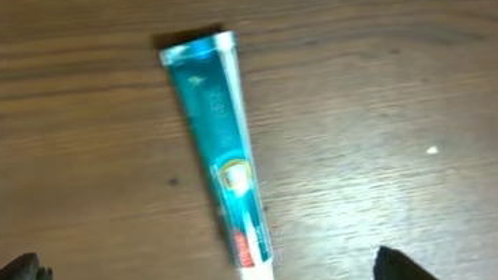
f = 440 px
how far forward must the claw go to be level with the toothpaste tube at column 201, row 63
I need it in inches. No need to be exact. 5
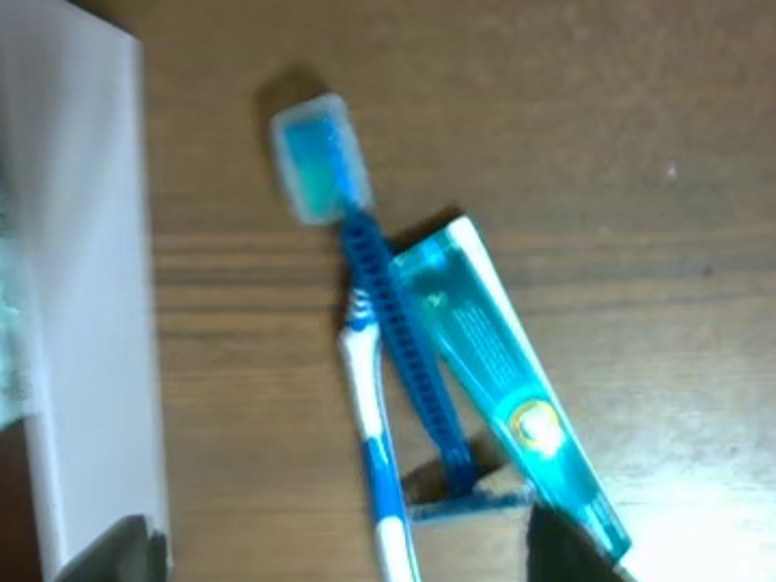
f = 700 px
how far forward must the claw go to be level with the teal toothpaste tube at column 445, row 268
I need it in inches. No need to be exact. 5
